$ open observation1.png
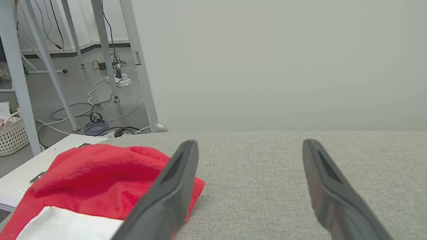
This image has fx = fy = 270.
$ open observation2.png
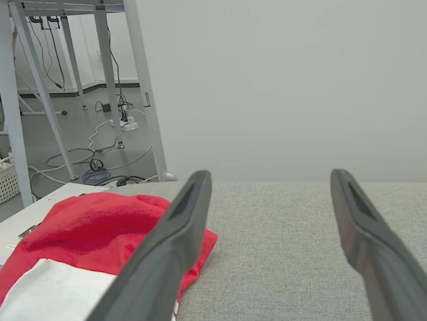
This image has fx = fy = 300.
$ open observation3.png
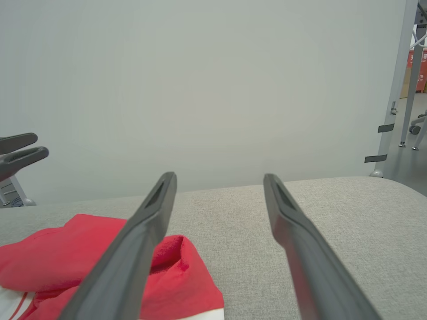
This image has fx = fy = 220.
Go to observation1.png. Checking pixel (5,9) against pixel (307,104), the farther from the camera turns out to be pixel (5,9).
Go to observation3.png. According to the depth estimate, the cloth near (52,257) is 25.0 cm from the camera.
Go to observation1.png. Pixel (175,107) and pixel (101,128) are 76.6 cm apart.
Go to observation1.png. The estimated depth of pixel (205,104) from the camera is 74.5 cm.
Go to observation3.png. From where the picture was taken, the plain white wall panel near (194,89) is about 58.5 cm away.
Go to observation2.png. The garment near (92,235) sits 34.9 cm from the camera.
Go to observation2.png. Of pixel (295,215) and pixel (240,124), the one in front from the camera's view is pixel (295,215).
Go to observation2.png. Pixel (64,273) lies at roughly 27.5 cm from the camera.
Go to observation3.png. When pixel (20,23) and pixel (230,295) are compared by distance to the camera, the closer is pixel (230,295).
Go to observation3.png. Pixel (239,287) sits 23.7 cm from the camera.
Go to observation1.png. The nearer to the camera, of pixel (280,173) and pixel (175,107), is pixel (280,173).
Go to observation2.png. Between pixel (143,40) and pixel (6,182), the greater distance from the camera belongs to pixel (6,182).
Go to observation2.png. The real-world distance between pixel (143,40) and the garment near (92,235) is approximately 48.0 cm.
